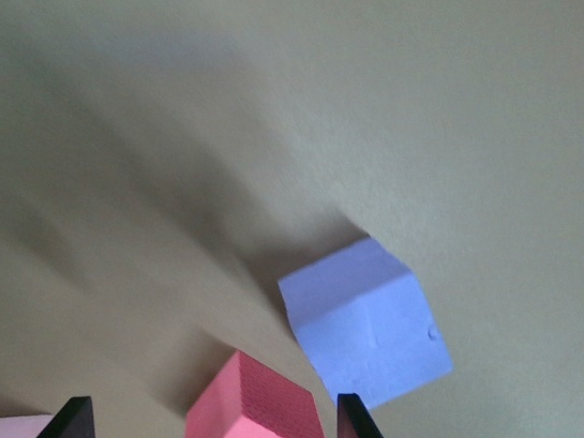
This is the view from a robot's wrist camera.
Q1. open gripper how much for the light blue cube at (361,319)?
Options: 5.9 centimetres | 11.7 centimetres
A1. 5.9 centimetres

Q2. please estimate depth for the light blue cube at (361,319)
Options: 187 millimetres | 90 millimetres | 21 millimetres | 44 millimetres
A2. 187 millimetres

